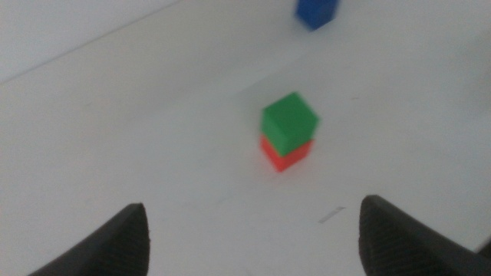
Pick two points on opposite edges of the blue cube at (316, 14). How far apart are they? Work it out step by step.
True size ≈ 6.3 cm
Edge pixels: (296, 14), (334, 14)
Apparent size = 334 − 296 = 38 px
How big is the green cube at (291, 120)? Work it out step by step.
True size ≈ 6.5 cm
Edge pixels: (267, 137), (310, 108)
Apparent size = √((310 − 267)² + (137 − 108)²) = 52 px
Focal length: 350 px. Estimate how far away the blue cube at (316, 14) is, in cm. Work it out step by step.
Depth = focal length × true size / apparent size = 350 × 6.3 / 38 = 58.0 cm
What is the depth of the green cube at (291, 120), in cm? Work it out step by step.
Depth = focal length × true size / apparent size = 350 × 6.5 / 52 = 43.8 cm
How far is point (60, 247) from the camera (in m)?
0.448
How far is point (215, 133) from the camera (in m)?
0.521
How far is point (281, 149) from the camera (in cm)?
42.0
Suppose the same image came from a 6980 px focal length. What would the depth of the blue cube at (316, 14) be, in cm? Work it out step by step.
Depth = focal length × true size / apparent size = 6980 × 6.3 / 38 = 1157.2 cm
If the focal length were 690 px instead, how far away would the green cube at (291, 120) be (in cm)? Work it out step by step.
Depth = focal length × true size / apparent size = 690 × 6.5 / 52 = 86.2 cm
